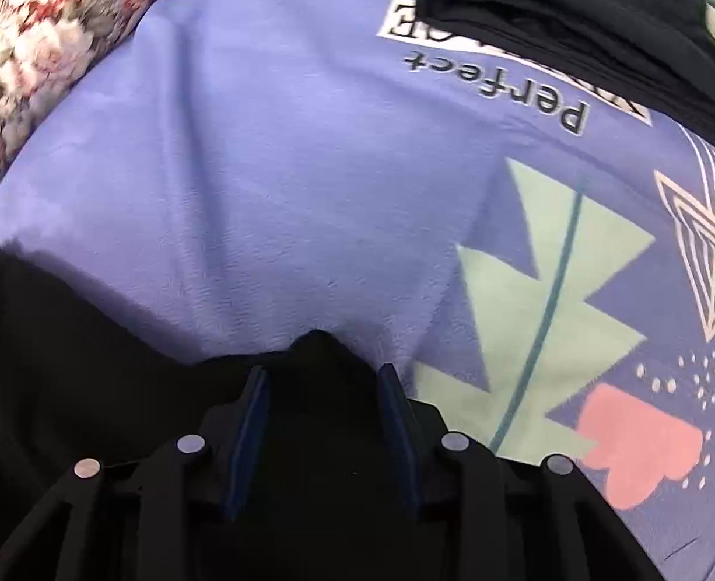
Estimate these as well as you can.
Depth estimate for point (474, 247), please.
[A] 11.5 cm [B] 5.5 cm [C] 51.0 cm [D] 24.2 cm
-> [A]
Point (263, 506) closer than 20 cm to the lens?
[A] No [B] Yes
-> [B]
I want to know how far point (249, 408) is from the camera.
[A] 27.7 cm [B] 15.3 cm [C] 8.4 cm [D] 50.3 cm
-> [C]
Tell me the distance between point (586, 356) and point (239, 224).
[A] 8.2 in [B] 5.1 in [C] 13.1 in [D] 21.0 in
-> [B]
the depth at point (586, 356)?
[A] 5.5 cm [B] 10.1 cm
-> [B]
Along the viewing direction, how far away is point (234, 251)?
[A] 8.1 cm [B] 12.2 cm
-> [B]
